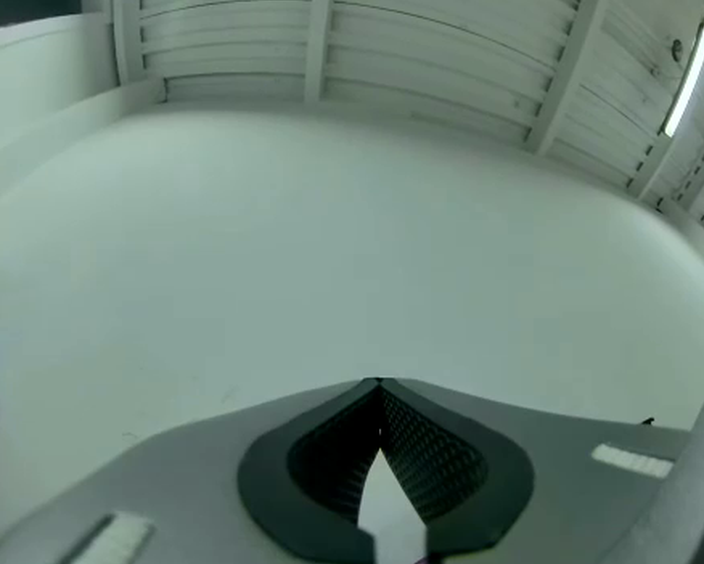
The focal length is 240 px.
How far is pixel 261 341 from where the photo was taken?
13.96 inches

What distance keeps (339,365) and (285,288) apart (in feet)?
0.550

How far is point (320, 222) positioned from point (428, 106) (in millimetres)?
1763

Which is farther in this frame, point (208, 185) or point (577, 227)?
point (577, 227)

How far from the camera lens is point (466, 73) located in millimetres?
1348

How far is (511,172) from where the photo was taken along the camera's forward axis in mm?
1053

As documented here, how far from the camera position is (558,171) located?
136.6 centimetres

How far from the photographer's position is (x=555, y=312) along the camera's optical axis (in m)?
0.439

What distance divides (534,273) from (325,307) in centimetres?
52.6

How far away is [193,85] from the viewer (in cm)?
144.2

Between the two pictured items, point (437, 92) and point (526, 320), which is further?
point (437, 92)

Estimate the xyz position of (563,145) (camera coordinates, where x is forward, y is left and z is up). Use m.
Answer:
(1.641, -2.061, 1.333)

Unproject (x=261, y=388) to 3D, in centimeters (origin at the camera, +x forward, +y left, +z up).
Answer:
(31.0, 12.3, -14.3)

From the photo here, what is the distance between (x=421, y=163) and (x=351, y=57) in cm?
126.7

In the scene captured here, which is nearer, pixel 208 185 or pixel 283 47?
pixel 208 185

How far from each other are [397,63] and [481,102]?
30.06 inches

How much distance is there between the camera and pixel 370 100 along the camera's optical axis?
1.600m

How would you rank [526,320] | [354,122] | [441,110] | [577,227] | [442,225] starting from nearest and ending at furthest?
[526,320]
[442,225]
[577,227]
[354,122]
[441,110]

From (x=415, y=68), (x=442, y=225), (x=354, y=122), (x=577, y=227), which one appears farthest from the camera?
(x=415, y=68)

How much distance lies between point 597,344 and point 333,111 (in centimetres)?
173.0

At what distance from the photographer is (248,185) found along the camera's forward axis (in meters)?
0.644

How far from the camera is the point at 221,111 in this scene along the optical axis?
1.213 meters

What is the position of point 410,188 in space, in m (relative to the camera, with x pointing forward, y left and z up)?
(0.733, -0.187, 0.303)
